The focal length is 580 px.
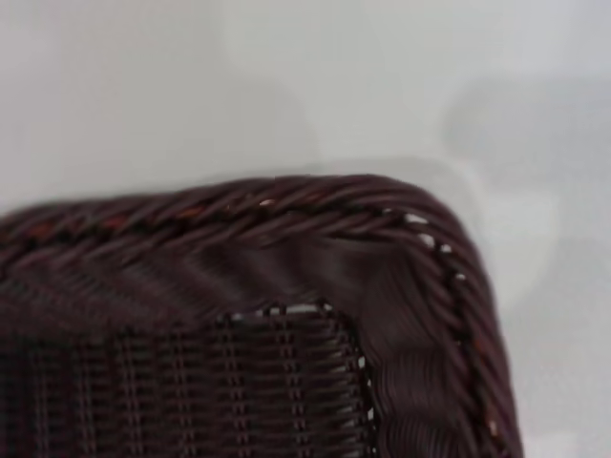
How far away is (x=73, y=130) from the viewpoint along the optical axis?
283 millimetres

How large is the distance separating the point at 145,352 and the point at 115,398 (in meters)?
0.03

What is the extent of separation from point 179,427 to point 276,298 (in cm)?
7.6

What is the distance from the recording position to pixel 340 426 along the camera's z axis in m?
0.28

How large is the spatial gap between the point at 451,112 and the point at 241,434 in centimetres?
18.4

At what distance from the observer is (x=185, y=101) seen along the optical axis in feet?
0.93

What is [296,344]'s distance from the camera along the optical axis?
0.922 feet

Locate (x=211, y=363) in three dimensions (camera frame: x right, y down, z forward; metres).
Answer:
(-0.049, 0.064, 0.280)

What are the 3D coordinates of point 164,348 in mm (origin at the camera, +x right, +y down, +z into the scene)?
(-71, 57, 281)

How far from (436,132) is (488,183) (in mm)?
35

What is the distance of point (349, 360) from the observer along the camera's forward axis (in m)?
0.28

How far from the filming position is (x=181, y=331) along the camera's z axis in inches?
11.09

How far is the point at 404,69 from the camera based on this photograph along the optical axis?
0.930 feet

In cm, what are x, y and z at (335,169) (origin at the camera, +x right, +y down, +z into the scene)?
(1.1, -3.0, 27.9)

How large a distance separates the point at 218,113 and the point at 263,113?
22 mm

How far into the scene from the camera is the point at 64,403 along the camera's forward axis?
11.02 inches

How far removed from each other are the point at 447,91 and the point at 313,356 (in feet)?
0.47

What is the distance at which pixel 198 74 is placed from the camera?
0.935ft
